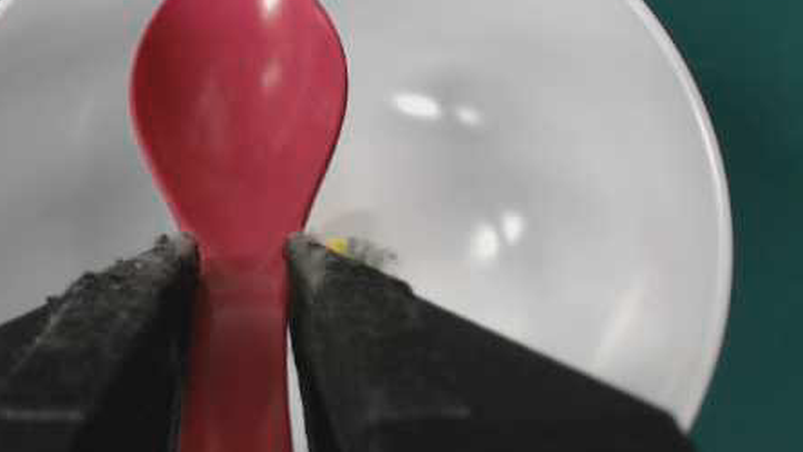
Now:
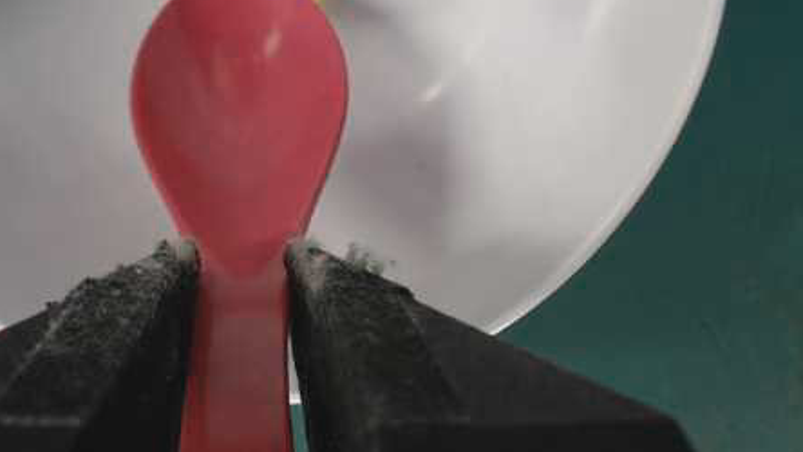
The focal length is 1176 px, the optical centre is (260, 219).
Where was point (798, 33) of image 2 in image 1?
[762, 433]
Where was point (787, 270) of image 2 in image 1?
out of view
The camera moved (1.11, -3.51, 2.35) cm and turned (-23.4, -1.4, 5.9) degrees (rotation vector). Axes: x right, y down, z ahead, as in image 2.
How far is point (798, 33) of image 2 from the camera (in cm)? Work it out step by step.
Same point in image 1: (762, 433)
Lens distortion: small
With the camera's turn undone = (762, 433) rotated by (23.4, 1.4, -5.9) degrees = (801, -111)
Parallax in y = -111 - 33 = -144 px
Pixels from centre = -111 - 219 = -330 px
Depth = (focal length * move down - pixels from centre * move ahead) / parallax = (1176 * (-3.51) - (-330) * 2.35) / (-144) = (-4127.76 - (-775.5)) / (-144) = -3352.26 / (-144) = 23.3 cm
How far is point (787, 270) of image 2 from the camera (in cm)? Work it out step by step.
Same point in image 1: out of view, so can't triangulate
Estimated depth ~ 24.2 cm
